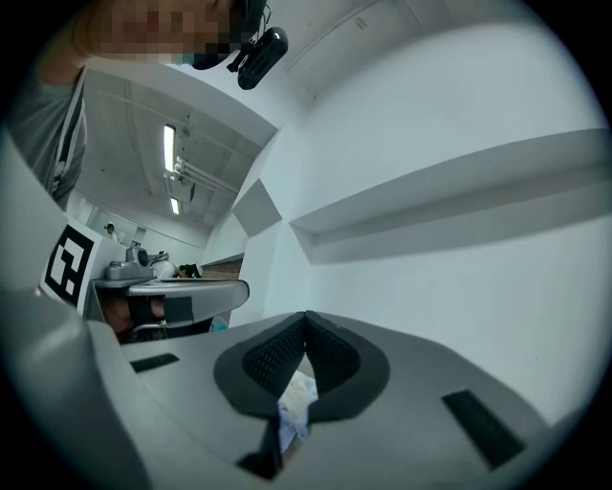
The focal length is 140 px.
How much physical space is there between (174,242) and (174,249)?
0.724ft

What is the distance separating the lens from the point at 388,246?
1.387ft

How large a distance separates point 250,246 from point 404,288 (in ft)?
2.478

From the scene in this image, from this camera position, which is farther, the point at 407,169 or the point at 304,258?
the point at 304,258

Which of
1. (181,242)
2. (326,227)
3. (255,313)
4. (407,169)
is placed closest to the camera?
(407,169)

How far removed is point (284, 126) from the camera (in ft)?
2.337

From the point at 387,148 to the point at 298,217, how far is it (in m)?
0.379

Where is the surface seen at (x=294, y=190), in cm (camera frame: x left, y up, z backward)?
(5.6, 25.1, -66.1)

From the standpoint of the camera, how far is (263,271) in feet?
1.864

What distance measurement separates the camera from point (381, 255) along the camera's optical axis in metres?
0.434

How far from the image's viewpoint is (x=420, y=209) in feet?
1.217

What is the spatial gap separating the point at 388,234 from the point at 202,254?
540.8cm

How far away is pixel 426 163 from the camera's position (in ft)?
0.802

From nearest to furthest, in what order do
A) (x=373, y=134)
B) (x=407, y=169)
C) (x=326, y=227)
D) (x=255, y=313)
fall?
(x=407, y=169)
(x=373, y=134)
(x=255, y=313)
(x=326, y=227)

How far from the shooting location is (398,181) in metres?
0.306

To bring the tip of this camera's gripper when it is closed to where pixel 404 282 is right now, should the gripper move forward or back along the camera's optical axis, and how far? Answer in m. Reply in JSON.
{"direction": "forward", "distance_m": 0.246}

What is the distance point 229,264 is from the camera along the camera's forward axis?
1.799 meters

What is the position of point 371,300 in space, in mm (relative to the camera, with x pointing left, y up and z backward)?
(-202, -176, -407)

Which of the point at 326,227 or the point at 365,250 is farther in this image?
the point at 326,227

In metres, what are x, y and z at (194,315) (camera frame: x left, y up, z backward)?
(0.086, -0.055, -0.089)

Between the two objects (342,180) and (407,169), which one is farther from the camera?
(342,180)

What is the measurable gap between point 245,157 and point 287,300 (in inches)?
91.03

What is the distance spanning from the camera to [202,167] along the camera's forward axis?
212.9 cm

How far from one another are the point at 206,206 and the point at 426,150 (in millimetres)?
4528

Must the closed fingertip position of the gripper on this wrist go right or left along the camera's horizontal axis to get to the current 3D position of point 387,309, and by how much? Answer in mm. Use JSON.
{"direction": "right", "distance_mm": 241}

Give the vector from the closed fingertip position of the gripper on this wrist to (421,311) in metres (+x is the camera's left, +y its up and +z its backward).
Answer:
(-0.305, -0.122, -0.189)

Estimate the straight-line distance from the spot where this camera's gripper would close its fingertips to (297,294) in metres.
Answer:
0.491
